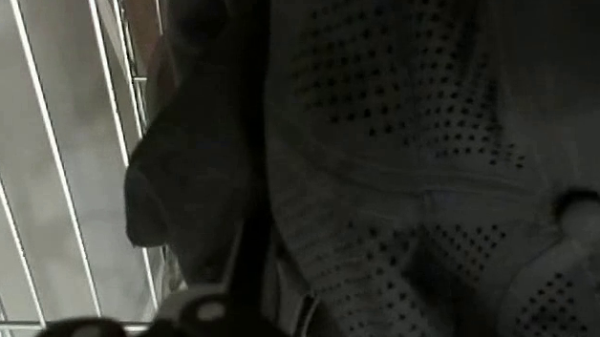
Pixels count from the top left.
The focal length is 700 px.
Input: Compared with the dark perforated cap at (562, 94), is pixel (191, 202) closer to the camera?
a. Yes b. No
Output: b
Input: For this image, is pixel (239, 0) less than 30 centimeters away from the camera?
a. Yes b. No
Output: a
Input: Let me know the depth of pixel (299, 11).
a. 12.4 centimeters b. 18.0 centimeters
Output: b
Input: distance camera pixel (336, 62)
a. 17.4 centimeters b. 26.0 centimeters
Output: a
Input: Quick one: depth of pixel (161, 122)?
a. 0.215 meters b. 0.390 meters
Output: a
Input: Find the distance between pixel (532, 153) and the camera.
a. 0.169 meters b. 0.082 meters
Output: a
